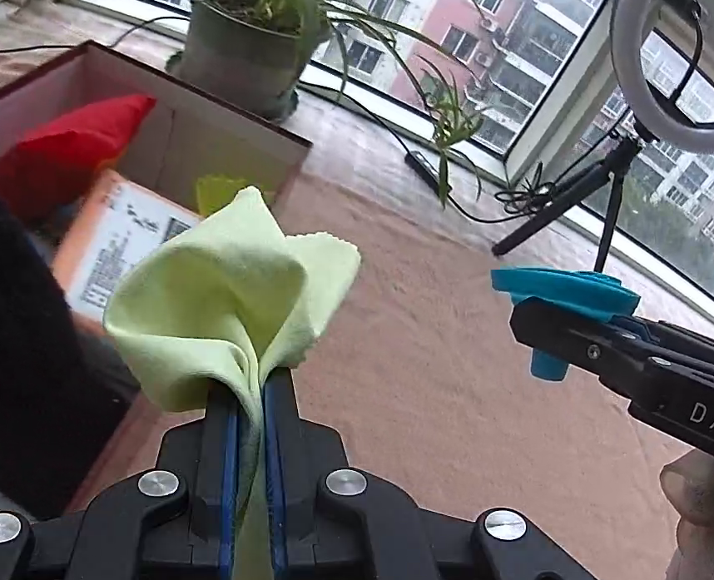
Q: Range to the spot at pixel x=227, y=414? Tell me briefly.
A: 9.9 centimeters from the camera.
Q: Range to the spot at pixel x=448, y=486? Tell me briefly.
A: 33.7 centimeters from the camera.
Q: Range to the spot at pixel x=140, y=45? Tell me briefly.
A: 52.1 centimeters from the camera.
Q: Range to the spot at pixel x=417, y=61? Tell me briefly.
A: 58.5 centimeters from the camera.
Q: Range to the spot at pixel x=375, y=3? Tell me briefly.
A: 55.4 centimeters from the camera.
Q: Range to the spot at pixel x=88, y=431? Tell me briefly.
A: 20.7 centimeters from the camera.
